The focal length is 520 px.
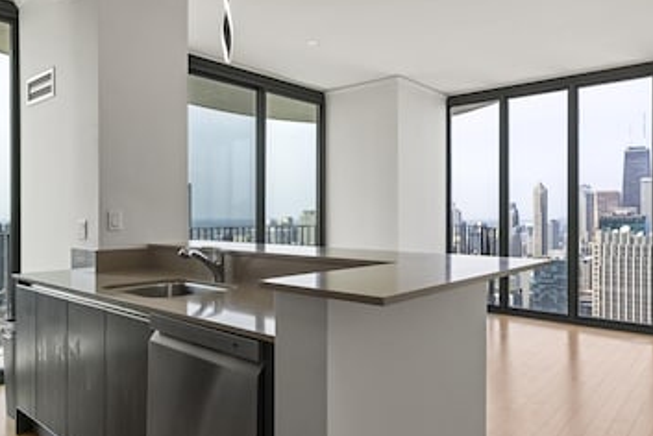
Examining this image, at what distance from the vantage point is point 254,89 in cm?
578

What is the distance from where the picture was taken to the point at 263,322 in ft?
5.10

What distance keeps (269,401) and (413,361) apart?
423mm

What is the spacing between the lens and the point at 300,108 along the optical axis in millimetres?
6440

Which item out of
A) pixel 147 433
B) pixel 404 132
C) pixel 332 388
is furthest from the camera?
pixel 404 132

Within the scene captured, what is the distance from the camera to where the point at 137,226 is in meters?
3.29

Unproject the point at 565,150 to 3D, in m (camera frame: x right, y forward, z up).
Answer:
(2.64, 5.56, 0.74)

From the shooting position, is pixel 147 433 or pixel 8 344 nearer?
pixel 147 433

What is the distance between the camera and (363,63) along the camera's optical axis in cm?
540

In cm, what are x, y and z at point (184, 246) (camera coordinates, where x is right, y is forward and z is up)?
(-78, 298, -16)

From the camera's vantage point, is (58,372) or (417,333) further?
(58,372)

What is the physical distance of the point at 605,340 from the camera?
15.3ft

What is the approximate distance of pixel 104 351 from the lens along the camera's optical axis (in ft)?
6.93

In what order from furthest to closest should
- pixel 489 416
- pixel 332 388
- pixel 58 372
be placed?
pixel 489 416 > pixel 58 372 > pixel 332 388

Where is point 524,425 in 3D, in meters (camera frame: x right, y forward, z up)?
(1.11, 2.81, -1.16)

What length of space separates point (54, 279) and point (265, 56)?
10.8 feet

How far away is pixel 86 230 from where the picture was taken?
319 cm

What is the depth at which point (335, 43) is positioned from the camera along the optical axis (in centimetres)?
477

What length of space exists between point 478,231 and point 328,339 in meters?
5.56

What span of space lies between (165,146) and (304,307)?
2.47m

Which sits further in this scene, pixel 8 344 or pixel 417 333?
pixel 8 344

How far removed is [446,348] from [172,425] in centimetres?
90

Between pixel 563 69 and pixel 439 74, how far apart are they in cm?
130
